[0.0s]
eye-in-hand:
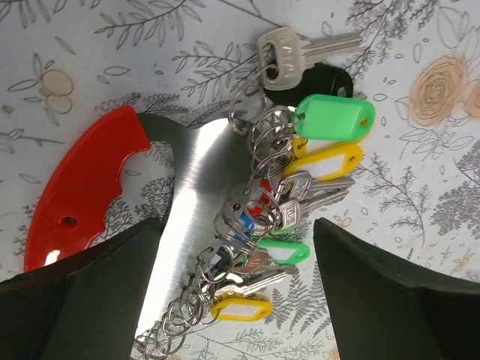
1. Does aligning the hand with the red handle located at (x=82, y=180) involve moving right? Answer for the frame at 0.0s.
nope
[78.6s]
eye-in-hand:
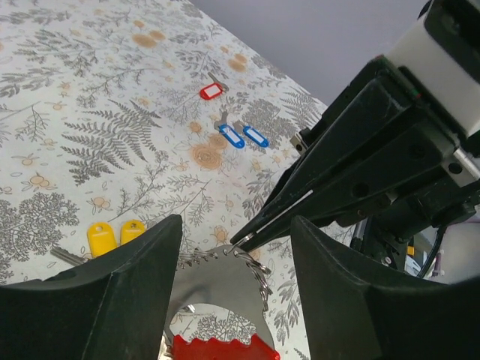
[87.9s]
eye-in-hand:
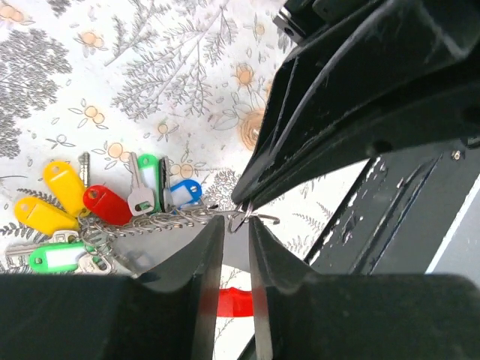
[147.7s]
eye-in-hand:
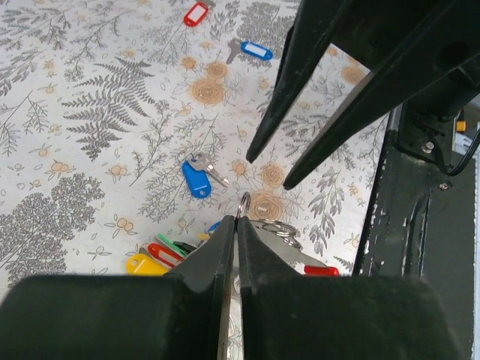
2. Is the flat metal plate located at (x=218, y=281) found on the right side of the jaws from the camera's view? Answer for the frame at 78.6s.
nope
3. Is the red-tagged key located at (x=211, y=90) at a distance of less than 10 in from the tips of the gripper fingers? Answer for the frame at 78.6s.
nope
